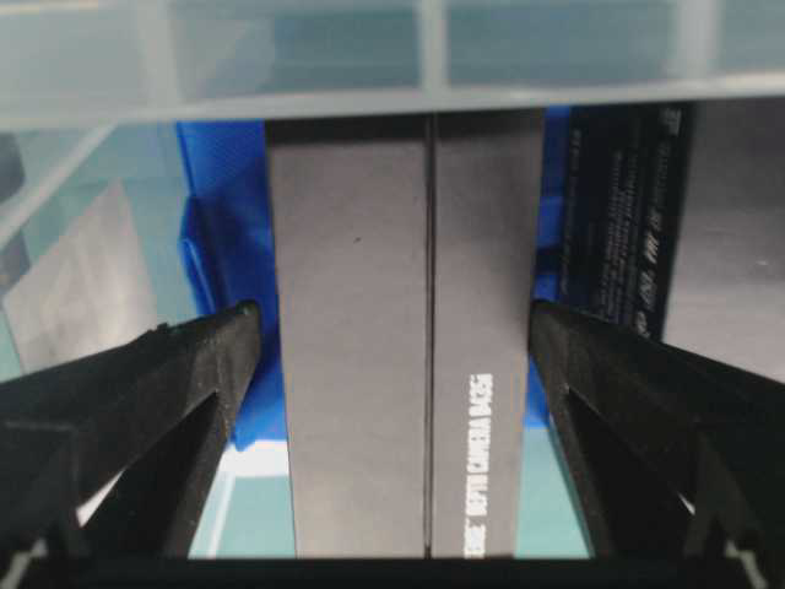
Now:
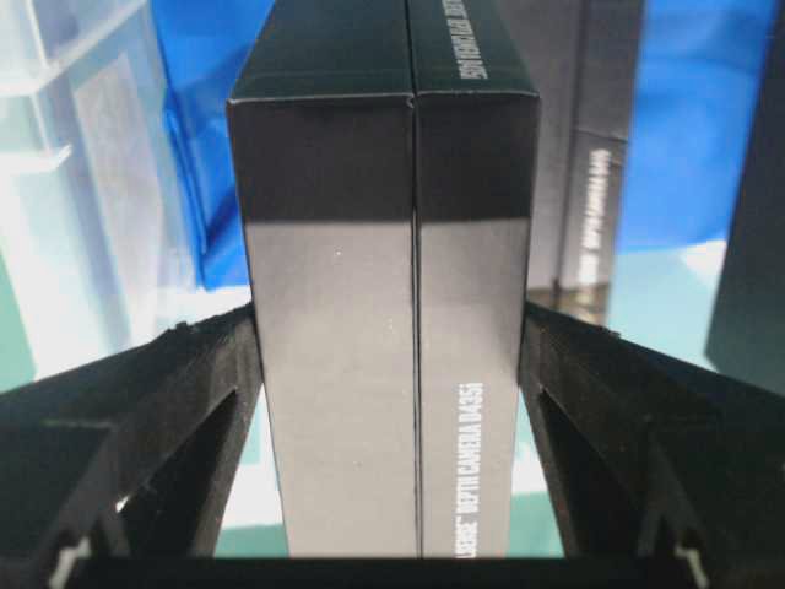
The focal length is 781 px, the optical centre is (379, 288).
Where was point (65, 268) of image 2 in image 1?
out of view
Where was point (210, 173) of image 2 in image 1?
hidden
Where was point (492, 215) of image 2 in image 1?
moved
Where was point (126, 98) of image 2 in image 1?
[115, 243]
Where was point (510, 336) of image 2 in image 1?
moved
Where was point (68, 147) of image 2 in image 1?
out of view
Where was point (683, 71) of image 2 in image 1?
out of view
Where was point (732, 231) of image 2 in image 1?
out of view
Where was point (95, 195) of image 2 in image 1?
hidden
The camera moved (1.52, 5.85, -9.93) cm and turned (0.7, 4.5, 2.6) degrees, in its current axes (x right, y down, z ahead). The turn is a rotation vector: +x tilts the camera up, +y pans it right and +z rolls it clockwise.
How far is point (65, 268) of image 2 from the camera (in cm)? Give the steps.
In image 1: out of view, so can't triangulate
Depth ≈ 21.0 cm
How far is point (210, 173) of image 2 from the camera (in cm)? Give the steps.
In image 1: hidden, so can't triangulate
Depth ≈ 33.5 cm
